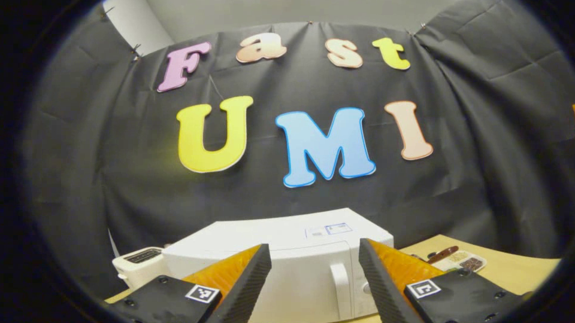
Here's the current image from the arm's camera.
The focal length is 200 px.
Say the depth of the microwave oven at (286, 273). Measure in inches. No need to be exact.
Approx. 10 in
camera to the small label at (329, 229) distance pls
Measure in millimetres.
Approx. 370 mm
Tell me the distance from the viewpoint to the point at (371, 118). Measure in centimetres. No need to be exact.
Approx. 73 cm
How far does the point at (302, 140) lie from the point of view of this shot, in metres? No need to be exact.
Approx. 0.72 m
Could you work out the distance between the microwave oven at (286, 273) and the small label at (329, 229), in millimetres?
Approx. 152 mm
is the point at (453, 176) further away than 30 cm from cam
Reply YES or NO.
YES
